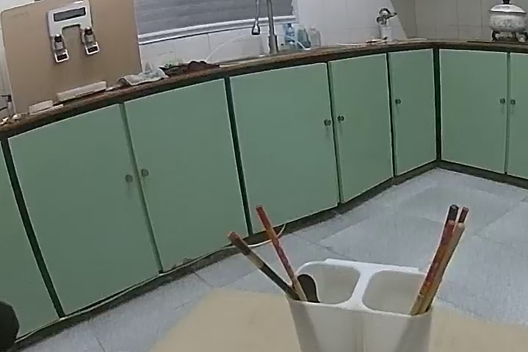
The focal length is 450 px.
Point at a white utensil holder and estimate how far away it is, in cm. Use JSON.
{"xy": [360, 318], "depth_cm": 43.7}
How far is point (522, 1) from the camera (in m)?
2.352
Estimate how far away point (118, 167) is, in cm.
146.1
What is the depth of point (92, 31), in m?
1.422
